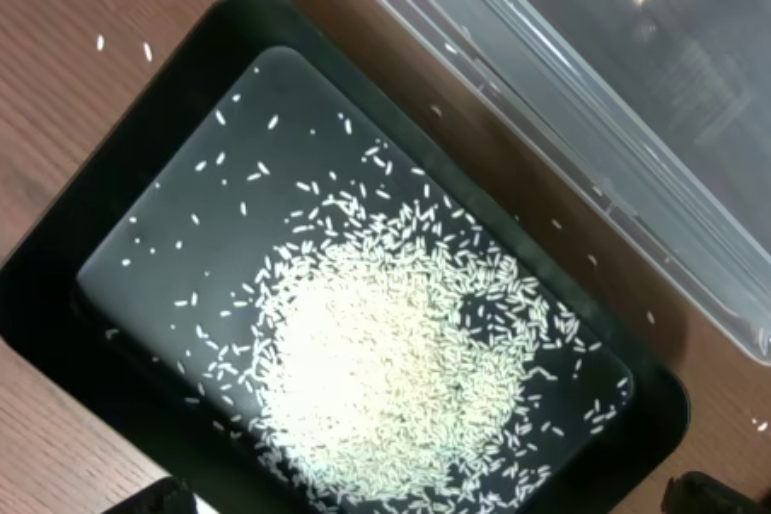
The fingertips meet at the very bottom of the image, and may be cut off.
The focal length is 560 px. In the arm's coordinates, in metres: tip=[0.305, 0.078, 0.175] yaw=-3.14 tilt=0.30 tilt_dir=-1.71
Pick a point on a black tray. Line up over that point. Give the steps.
Black tray: pixel (50, 327)
Spot straight below the gripper: (409, 319)
Gap right in the picture ≈ -0.169 m
Gap up in the picture ≈ -0.003 m
Picture right, in the arm's axes = (cos(yaw), sin(yaw)) = (cos(-3.14), sin(-3.14)) = (-1.000, -0.002)
Picture up, in the arm's axes = (-sin(yaw), cos(yaw)) = (0.002, -1.000)
Move = gap right · picture right + gap up · picture up = -0.169 · (-1.000, -0.002) + (-0.003) · (0.002, -1.000) = (0.169, 0.003) m
Target = tip + move = (0.305, 0.078) + (0.169, 0.003) = (0.474, 0.081) m
Length of the move = √(0.169² + 0.003²) = 0.169 m
Already lined up (within 0.02 m)? 0.169 ≥ 0.02, so no
